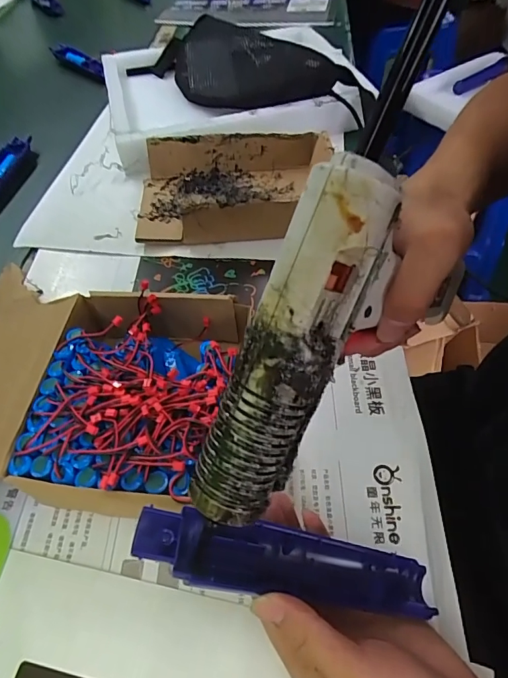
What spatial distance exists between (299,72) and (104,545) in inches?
22.92

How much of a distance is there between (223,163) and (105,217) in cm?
15.9

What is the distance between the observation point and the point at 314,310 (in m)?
0.178

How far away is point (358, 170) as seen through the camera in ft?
0.543

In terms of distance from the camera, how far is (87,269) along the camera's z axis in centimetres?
45.8

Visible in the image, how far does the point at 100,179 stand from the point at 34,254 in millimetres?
133

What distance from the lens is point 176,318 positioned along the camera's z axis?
373 millimetres

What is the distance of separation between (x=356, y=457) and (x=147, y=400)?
0.157m

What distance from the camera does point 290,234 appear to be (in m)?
0.180

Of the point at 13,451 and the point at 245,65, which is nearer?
the point at 13,451

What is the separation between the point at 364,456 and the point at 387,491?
0.029 meters

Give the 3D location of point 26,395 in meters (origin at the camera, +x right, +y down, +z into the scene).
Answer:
(-0.162, 0.040, 0.313)

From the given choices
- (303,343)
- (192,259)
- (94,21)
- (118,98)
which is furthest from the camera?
(94,21)

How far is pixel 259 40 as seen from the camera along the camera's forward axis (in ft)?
2.080

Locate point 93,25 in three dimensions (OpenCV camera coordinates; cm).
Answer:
(-36.9, -72.1, 101.1)

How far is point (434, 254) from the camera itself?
0.202 meters

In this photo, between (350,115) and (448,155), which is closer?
(448,155)

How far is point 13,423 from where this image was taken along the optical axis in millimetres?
301

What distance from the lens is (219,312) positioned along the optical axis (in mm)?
363

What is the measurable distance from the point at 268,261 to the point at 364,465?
0.752 feet

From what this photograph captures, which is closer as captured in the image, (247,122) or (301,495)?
(301,495)

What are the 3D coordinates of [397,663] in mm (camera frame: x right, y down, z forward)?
(65, 147, 200)

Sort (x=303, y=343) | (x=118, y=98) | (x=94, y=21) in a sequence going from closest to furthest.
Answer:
(x=303, y=343) → (x=118, y=98) → (x=94, y=21)
